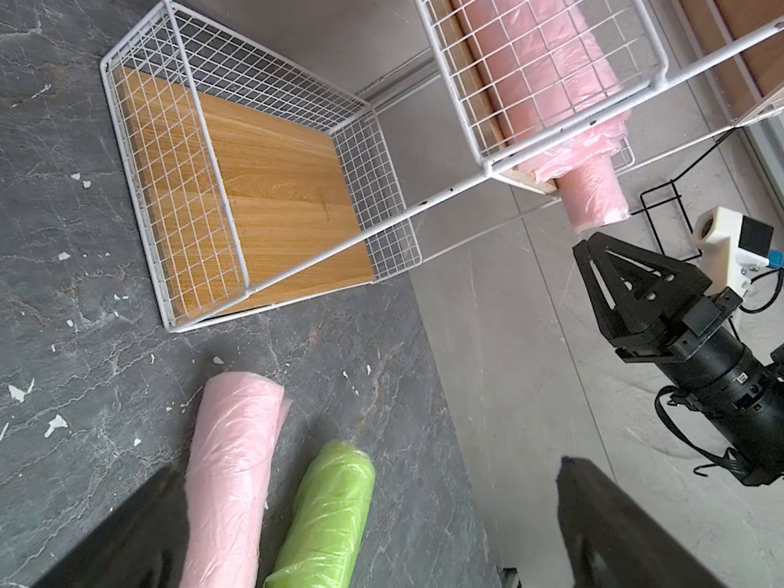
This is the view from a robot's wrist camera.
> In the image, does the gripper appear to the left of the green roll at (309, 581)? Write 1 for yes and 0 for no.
0
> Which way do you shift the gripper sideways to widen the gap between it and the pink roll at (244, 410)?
Right.
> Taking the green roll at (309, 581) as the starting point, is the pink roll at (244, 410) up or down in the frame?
Up.
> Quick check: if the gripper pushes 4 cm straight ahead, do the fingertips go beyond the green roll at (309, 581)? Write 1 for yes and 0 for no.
0
